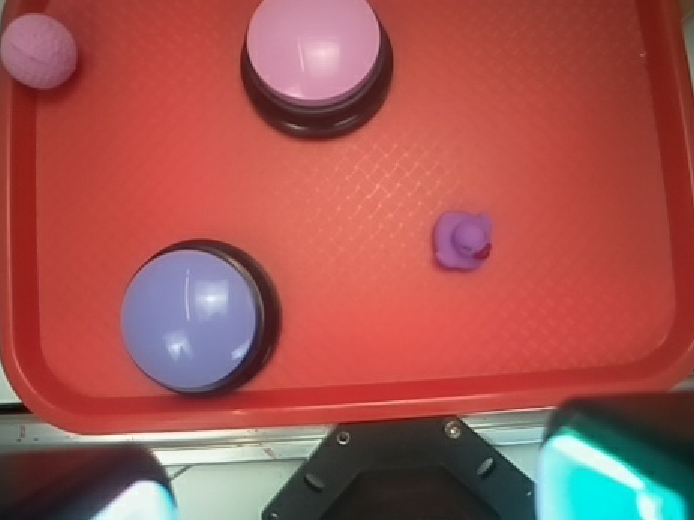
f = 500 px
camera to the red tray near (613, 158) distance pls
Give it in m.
About 0.288m.
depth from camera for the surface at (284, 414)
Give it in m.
About 0.262m.
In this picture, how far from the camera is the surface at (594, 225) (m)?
About 0.283m.
